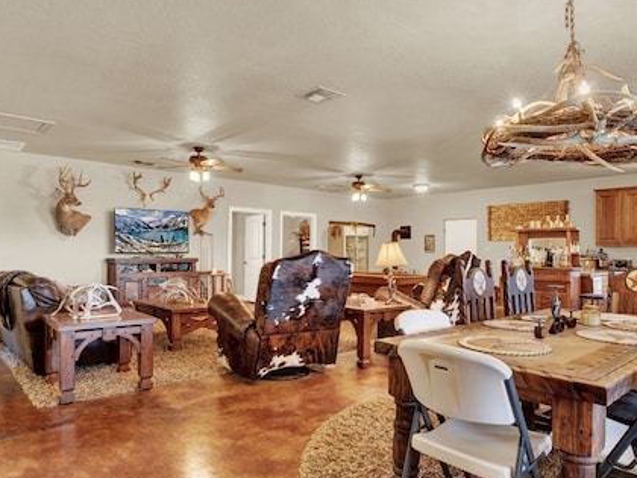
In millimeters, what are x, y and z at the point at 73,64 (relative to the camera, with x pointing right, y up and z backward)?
(-1780, 1264, -3560)

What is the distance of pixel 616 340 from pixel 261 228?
8091 mm

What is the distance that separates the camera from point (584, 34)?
9.69 feet

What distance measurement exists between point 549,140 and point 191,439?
2596 mm

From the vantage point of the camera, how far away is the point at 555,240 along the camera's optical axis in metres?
8.81

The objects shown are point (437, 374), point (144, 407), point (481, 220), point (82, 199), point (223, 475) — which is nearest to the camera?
point (437, 374)

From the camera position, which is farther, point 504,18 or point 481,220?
point 481,220

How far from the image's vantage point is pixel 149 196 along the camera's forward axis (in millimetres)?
7966

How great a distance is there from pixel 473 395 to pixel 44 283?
12.4 ft

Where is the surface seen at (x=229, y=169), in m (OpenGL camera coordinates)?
(-1.09, 0.86, -5.98)

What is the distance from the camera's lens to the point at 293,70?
364 cm

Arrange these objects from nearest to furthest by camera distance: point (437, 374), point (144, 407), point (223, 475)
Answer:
point (437, 374)
point (223, 475)
point (144, 407)

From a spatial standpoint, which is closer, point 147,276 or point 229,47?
point 229,47

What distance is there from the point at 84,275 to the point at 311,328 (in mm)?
4855

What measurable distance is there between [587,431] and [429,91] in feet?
10.3

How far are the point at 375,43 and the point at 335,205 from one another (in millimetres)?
7743

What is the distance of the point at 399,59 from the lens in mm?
3403

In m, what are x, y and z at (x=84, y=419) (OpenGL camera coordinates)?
(-1.53, -1.18, -3.13)

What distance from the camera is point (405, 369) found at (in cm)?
192

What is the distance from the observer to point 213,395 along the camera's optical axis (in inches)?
144

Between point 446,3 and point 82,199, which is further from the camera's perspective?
point 82,199

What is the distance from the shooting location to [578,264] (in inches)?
311

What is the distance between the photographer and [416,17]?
110 inches
